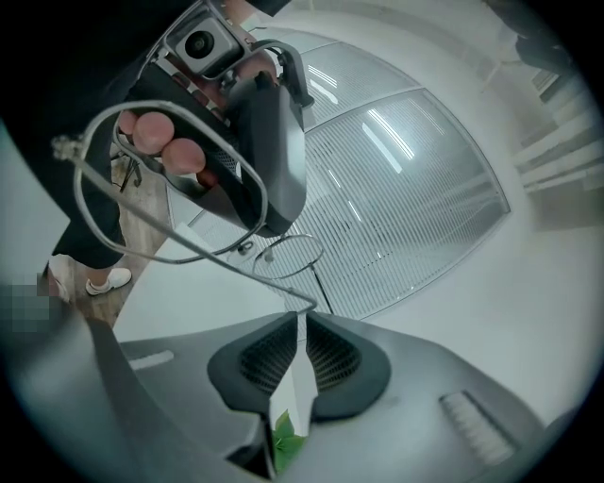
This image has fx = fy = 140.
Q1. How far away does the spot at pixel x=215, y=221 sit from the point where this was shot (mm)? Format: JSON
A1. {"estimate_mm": 859}

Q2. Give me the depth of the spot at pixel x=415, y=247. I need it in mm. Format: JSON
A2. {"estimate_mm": 572}

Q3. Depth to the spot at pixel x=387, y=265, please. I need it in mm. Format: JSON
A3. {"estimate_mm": 610}

